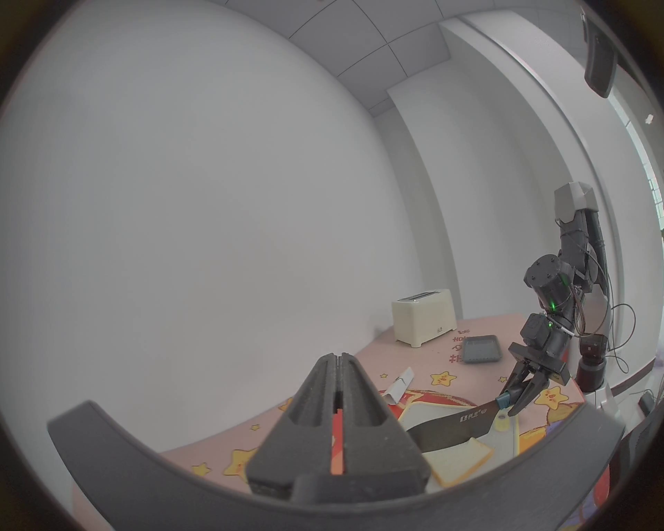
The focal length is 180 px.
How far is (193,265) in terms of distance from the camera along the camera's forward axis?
0.843 ft

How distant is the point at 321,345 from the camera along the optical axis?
435 millimetres

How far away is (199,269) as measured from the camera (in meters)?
0.263
